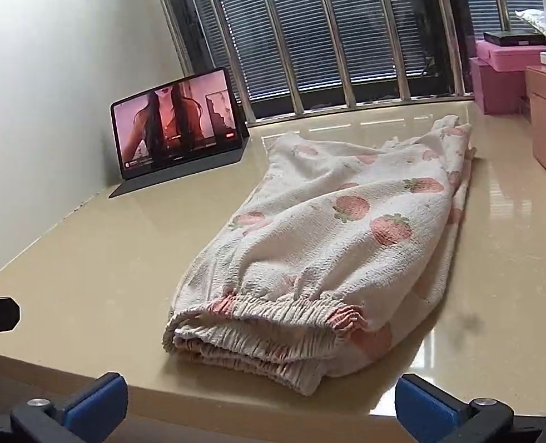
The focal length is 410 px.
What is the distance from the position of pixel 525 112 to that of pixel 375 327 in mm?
649

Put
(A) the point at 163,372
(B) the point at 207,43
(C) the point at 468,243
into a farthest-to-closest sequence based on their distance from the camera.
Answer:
(B) the point at 207,43
(C) the point at 468,243
(A) the point at 163,372

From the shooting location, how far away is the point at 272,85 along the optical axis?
40.47 inches

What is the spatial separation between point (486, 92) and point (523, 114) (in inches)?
3.25

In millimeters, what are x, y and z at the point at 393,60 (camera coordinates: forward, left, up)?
(875, -274, 375)

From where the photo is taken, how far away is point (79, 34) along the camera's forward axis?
0.836 m

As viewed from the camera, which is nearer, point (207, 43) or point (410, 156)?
point (410, 156)

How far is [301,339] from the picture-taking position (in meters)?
0.250

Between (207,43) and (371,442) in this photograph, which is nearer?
(371,442)

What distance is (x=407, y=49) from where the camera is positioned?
35.48 inches

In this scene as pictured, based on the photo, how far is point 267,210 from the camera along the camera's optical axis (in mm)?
477

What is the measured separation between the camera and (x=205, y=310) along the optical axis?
0.949 feet

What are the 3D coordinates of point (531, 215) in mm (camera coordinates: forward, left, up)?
(369, -265, 14)

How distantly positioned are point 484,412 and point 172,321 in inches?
10.23

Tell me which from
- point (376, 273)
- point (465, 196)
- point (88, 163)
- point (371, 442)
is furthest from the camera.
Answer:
point (88, 163)

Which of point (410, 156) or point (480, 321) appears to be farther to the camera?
point (410, 156)

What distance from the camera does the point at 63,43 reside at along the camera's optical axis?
0.796m

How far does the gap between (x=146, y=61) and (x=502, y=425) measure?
3.877ft

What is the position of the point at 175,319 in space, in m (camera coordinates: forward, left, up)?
(0.302, 0.073, -0.073)

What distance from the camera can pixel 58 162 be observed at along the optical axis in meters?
0.790

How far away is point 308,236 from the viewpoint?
366 mm

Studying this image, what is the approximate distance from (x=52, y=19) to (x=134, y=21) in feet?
0.976

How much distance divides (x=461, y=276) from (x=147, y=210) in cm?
51.3
